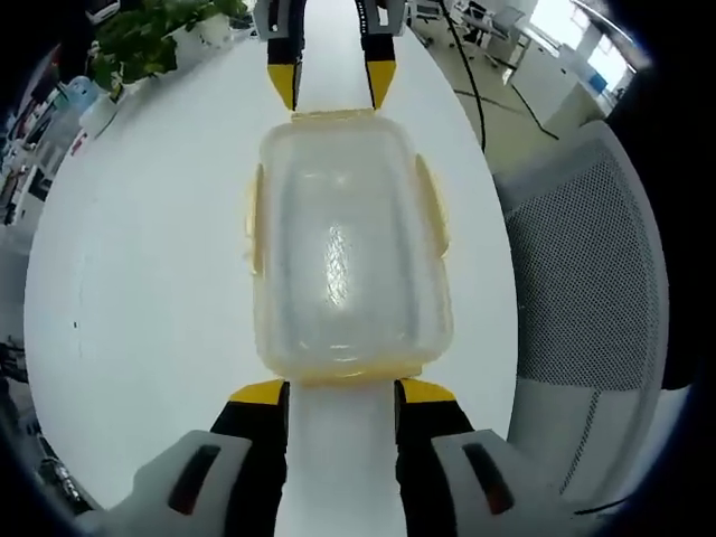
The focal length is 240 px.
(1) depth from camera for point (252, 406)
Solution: Point (252, 406) sits about 79 millimeters away.
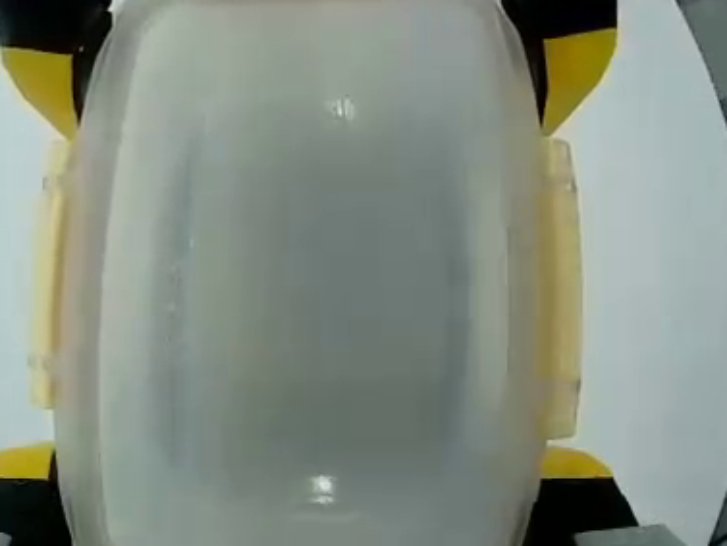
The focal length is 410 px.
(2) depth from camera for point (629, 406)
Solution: Point (629, 406) sits about 149 millimeters away.
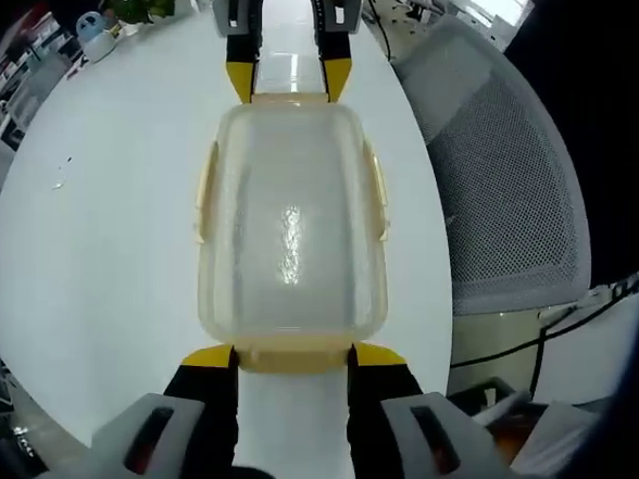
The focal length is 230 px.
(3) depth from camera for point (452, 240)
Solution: Point (452, 240) sits about 257 millimeters away.
